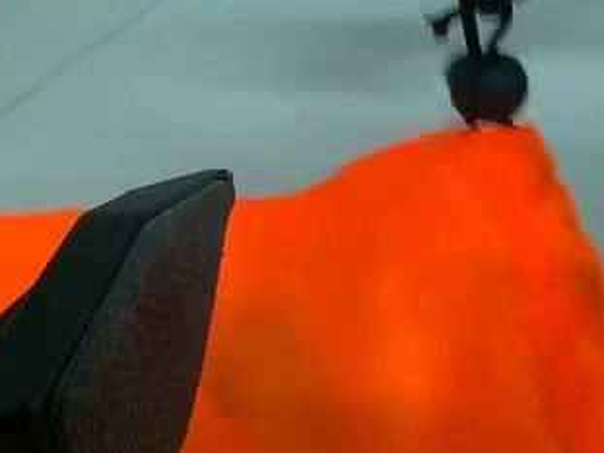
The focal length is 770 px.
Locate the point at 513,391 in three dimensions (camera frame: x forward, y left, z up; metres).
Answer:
(0.141, -0.039, -0.030)

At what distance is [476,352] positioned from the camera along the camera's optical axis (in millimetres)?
145

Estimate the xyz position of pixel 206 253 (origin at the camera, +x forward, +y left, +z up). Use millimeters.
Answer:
(97, 11, -3)

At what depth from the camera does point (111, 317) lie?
7.1cm

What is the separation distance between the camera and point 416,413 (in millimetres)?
137

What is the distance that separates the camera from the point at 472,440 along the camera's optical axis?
0.135 meters

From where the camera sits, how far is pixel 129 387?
74mm

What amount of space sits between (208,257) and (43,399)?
3.7 cm

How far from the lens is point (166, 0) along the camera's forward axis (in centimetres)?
35.1

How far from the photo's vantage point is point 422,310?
0.149m

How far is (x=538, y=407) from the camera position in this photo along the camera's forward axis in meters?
0.139

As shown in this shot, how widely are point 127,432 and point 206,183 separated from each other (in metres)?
0.035

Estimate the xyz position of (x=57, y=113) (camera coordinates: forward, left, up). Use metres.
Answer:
(0.294, 0.089, 0.042)

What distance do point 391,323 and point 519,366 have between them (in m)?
0.025

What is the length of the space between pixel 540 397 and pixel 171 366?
0.082 m

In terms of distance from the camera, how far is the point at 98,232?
0.259 feet
